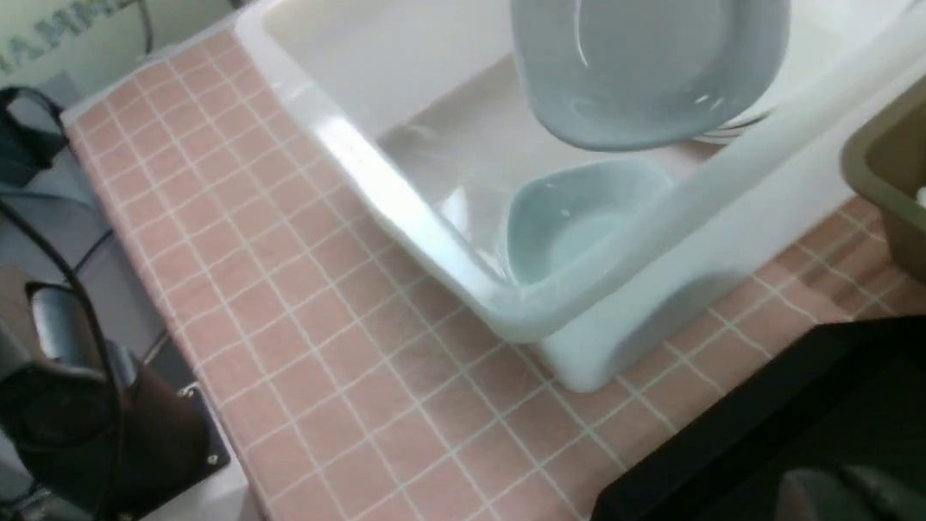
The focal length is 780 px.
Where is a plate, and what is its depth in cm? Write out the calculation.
Location: (643, 70)
Edges: (520, 75), (775, 75)
Apparent size = 775 - 520 = 255 px
True size: about 12.9 cm
Distance from the camera = focal length * true size / apparent size = 780 * 12.9 / 255 = 39.5 cm
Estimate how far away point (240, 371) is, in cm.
58.0
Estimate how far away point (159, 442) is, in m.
0.508
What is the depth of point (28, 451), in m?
0.462
